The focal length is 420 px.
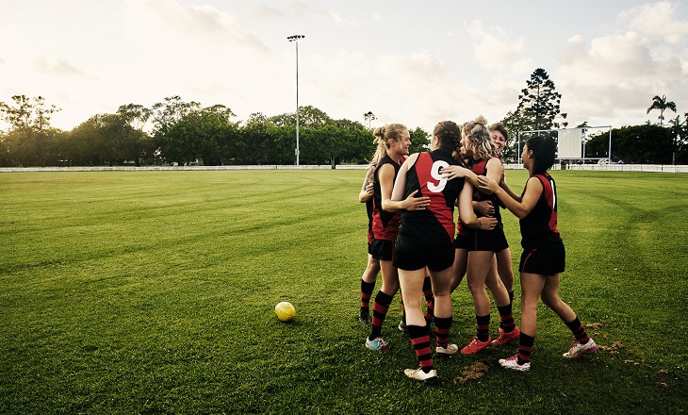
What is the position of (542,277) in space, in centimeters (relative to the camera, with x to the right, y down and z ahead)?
(186, 66, 392)

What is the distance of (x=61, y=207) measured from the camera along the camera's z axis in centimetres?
1619

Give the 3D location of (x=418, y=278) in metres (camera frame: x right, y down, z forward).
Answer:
(0.68, 0.65, 3.80)

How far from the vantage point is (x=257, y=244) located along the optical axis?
9578mm

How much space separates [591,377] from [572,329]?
47 cm

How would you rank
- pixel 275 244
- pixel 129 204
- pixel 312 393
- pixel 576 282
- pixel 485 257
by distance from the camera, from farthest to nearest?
pixel 129 204 > pixel 275 244 > pixel 576 282 > pixel 485 257 > pixel 312 393

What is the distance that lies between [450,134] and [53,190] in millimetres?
27434

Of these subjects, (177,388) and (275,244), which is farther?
(275,244)

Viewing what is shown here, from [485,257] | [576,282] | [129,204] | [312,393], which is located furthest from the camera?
[129,204]

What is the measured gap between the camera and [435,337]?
4914 millimetres

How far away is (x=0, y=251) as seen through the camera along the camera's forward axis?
29.0ft

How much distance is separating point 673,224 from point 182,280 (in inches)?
527

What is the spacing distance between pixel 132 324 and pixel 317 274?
3016 millimetres

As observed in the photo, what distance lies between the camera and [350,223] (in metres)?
12.8

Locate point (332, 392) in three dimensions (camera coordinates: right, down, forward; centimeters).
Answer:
(-10, 160, 362)

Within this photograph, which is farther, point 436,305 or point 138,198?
point 138,198

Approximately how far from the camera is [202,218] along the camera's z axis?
44.7ft

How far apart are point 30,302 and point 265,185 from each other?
22523 mm

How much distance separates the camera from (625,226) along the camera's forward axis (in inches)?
466

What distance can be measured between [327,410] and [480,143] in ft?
9.18

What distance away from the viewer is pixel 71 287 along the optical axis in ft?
21.3

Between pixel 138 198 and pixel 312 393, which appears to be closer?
pixel 312 393

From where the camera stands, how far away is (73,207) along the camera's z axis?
52.1ft
